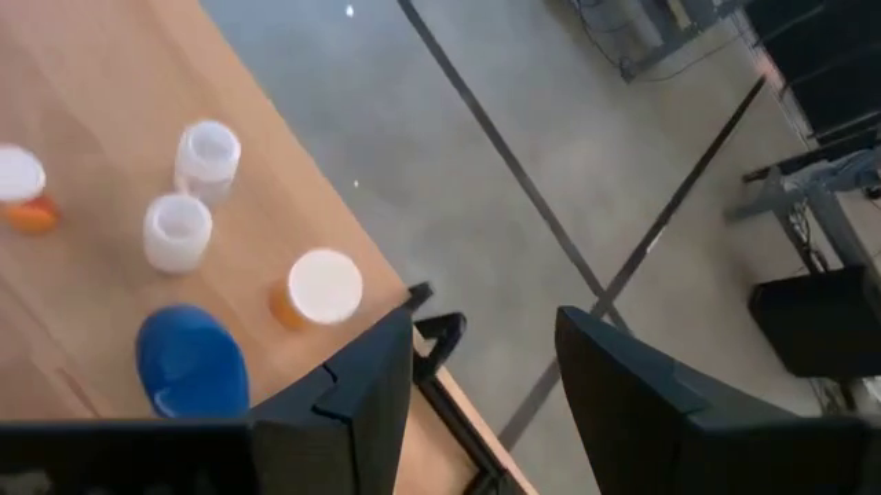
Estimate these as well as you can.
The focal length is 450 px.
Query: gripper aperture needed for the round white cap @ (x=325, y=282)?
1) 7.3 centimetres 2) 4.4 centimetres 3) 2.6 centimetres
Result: 2
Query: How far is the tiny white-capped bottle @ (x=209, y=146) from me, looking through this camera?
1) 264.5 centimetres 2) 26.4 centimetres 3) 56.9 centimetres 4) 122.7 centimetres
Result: 2
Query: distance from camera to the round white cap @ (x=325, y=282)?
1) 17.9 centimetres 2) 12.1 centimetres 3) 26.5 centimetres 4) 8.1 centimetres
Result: 3
